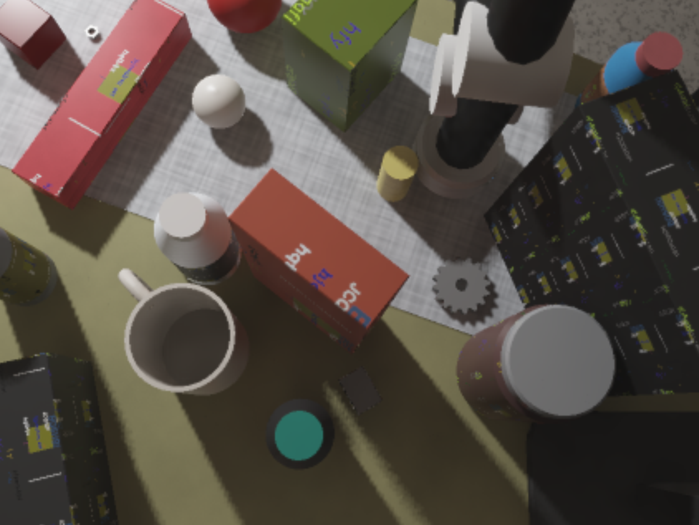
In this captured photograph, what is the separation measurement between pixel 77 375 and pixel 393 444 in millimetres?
241

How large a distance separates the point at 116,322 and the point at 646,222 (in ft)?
1.31

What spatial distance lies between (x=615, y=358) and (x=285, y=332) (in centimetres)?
25.5

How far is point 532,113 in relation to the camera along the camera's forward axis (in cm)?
62.6

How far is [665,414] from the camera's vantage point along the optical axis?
1.870 feet

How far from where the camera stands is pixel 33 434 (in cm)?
46.4

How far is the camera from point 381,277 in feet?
1.32

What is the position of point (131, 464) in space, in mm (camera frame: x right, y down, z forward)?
(-164, 152, 555)

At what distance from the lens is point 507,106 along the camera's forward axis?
1.502 ft

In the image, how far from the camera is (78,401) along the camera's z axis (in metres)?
0.52

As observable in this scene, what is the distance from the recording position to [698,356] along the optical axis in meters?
0.36

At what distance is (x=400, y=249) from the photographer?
1.956 ft

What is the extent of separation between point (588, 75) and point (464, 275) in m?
0.22

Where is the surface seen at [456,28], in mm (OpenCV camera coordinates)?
(76, -166, 511)

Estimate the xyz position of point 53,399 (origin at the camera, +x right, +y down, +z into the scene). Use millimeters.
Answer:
(-188, 88, 469)

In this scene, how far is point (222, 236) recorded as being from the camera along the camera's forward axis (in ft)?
1.65
